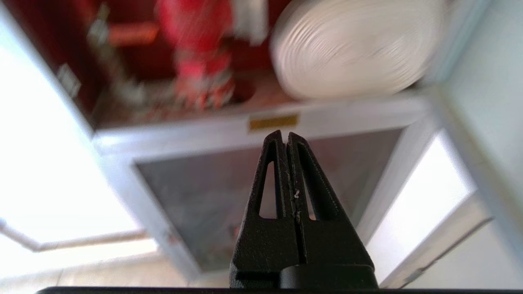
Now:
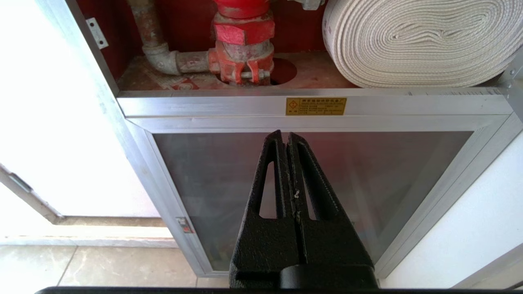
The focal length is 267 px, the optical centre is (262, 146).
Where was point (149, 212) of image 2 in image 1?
[132, 230]
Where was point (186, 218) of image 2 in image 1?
[172, 229]
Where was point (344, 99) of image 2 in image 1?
[297, 114]
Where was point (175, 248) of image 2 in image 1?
[161, 260]
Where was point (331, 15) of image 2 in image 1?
[277, 42]
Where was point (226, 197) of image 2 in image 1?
[206, 205]
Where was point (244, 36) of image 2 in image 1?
[205, 68]
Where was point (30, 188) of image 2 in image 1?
[4, 224]
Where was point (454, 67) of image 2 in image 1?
[384, 76]
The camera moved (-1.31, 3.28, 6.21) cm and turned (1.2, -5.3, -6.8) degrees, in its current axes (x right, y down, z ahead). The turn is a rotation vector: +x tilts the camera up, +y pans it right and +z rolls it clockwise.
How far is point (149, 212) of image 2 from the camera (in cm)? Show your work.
Match in image 1: (132, 230)
Lens distortion: small
With the camera's turn undone = (132, 230) rotated by (-1.2, 5.3, 6.8) degrees = (152, 219)
Disparity in y = 219 − 212 = 7 px, too small to triangulate
Depth by eye ≈ 107.3 cm
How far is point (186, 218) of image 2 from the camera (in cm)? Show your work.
Match in image 1: (172, 229)
Lens distortion: small
With the camera's turn undone = (172, 229) rotated by (-1.2, 5.3, 6.8) degrees = (189, 223)
Disparity in y = 223 − 218 = 5 px, too small to triangulate
Depth by eye ≈ 67.1 cm
